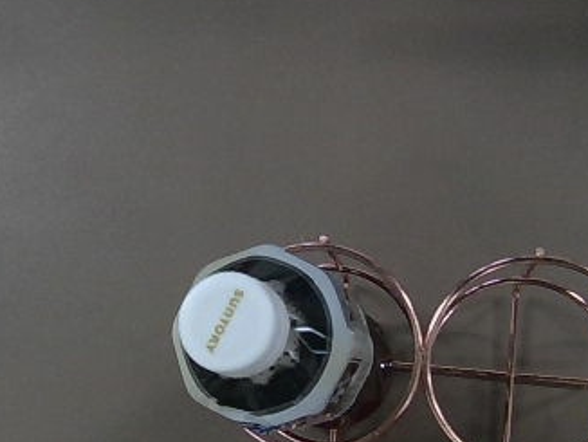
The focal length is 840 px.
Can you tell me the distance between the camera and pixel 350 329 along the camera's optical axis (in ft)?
1.020

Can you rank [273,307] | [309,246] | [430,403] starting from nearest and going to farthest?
[273,307] < [430,403] < [309,246]

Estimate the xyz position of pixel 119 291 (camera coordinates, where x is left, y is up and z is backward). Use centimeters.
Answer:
(9.8, -4.0, -46.8)

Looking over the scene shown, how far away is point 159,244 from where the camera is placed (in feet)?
1.547

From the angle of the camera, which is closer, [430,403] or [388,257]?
[430,403]

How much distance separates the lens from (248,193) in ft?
1.547

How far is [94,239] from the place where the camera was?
1.564 feet

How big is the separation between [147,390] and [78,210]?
112 millimetres

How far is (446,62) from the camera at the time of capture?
474mm

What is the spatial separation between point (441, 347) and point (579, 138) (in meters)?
0.133

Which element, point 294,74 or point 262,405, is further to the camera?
point 294,74

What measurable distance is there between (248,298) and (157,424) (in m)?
0.199

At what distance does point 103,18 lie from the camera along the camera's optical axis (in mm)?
505

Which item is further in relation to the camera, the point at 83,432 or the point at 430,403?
the point at 83,432

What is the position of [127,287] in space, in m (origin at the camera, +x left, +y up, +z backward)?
(0.094, -0.038, -0.468)

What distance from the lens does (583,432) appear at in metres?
0.423

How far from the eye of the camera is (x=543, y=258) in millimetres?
436

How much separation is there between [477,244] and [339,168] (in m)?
0.085

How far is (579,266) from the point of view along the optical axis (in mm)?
435

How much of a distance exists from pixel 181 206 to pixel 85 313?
8.1 centimetres

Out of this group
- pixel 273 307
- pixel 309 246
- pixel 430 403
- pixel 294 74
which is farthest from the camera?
pixel 294 74

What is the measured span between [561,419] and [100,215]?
0.899ft

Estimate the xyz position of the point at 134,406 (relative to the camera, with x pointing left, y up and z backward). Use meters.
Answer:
(0.088, -0.102, -0.453)
